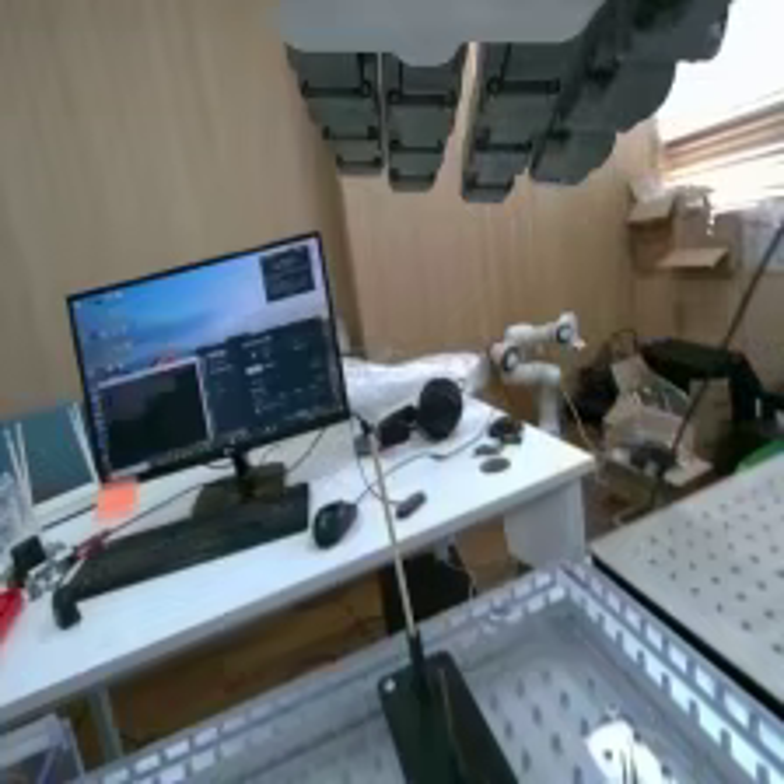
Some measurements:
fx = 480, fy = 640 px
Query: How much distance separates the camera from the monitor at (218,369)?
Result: Maybe 101.3 cm.
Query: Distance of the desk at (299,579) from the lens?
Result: Roughly 72.0 cm from the viewpoint.
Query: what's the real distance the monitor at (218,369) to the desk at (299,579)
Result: Estimated: 44.8 cm.
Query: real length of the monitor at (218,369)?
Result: 52.0 cm end to end.
